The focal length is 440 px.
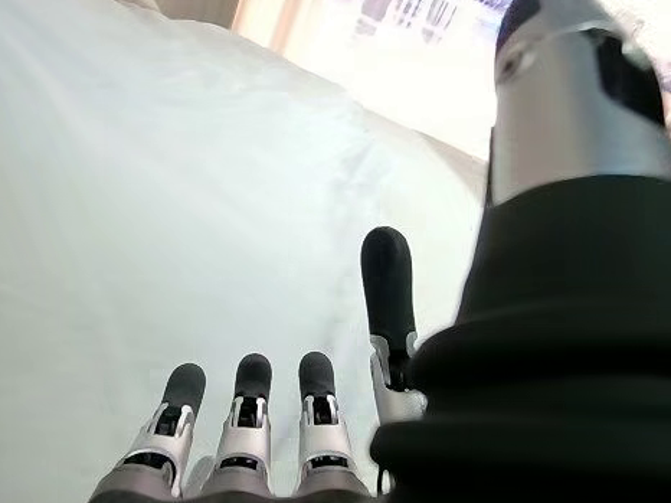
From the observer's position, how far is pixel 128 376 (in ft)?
0.761

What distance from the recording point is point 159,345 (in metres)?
0.247

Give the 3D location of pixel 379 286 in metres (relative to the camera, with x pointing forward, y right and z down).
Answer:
(0.110, 0.011, 0.009)

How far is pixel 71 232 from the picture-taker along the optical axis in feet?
0.876

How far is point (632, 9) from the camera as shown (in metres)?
2.431

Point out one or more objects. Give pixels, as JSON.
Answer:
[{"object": "flat duvet", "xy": [45, 224]}]

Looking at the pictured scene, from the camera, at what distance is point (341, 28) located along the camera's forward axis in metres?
2.826

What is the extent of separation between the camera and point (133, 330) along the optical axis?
0.246 m

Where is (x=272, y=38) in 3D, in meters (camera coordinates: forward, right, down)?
(2.906, -0.411, -1.405)

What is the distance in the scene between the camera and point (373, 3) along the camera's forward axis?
271.5cm

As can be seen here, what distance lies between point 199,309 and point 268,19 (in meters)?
3.006

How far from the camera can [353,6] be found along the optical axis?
2.744m
